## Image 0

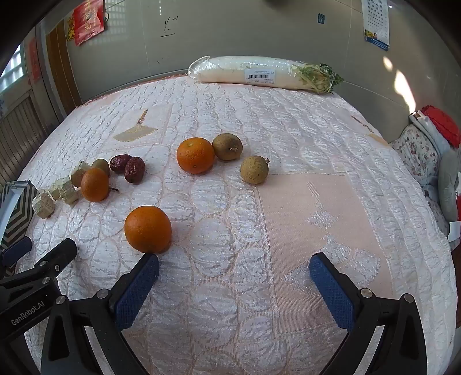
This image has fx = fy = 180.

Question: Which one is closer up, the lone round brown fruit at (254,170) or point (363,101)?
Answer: the lone round brown fruit at (254,170)

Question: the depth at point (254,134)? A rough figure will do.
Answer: approximately 20 centimetres

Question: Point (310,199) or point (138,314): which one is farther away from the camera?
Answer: point (310,199)

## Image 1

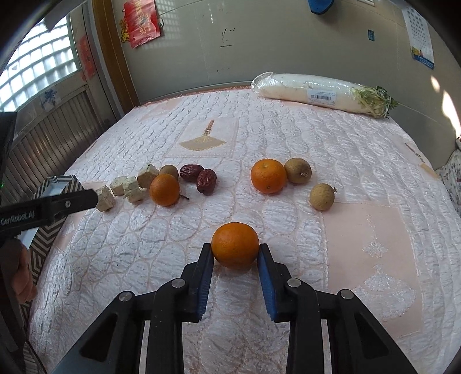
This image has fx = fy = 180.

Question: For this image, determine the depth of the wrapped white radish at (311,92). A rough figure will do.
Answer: approximately 28 centimetres

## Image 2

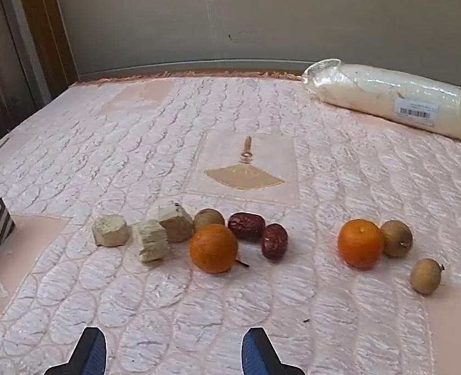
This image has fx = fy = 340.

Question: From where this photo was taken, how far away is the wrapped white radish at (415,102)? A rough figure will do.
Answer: approximately 39 centimetres

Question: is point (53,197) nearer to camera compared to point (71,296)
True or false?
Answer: false

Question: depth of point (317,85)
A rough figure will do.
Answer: approximately 46 centimetres

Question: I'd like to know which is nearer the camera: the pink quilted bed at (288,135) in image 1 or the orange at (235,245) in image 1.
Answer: the orange

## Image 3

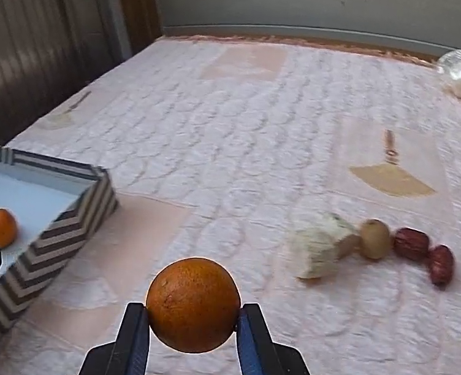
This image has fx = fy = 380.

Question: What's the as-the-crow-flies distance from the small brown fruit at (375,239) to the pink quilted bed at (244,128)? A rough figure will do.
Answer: approximately 19 centimetres

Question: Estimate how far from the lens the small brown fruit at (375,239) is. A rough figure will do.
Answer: approximately 22 centimetres

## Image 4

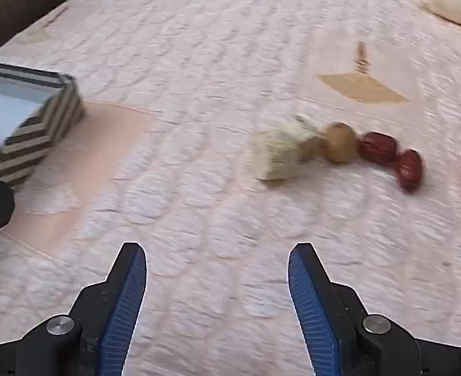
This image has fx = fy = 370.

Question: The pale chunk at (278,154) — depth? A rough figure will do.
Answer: approximately 21 centimetres

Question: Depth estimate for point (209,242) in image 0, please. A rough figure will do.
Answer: approximately 12 centimetres

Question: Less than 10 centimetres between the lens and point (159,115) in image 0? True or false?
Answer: false

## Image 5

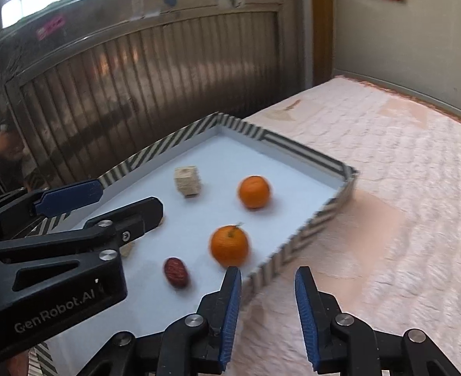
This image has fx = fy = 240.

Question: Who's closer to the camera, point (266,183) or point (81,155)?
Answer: point (266,183)

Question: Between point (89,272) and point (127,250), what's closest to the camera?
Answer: point (89,272)

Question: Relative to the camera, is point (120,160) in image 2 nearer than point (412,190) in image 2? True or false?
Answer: false

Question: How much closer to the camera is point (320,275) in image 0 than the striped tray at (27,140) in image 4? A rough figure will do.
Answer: 13 centimetres

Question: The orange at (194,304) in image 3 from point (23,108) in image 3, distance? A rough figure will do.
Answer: approximately 61 centimetres

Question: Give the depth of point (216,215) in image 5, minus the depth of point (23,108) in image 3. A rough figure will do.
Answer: -34 centimetres

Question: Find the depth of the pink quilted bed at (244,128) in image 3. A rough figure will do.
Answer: approximately 38 centimetres

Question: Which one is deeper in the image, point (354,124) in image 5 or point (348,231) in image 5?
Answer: point (354,124) in image 5

